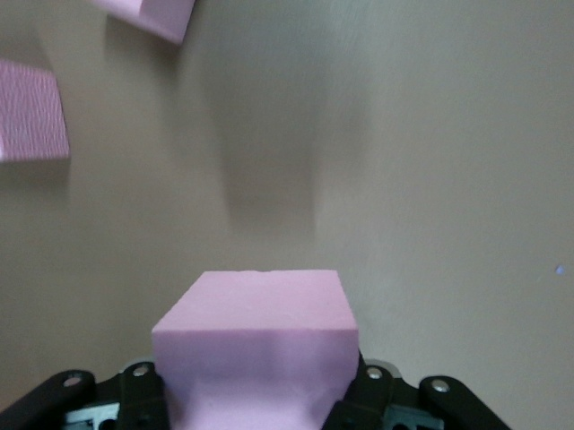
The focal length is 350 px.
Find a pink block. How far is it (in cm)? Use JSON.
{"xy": [256, 348], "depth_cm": 11.1}
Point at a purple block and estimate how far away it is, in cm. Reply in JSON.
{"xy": [164, 18], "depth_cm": 21.2}
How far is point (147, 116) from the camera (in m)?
0.259
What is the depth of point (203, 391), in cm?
11.3
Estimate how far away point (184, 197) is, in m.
0.270
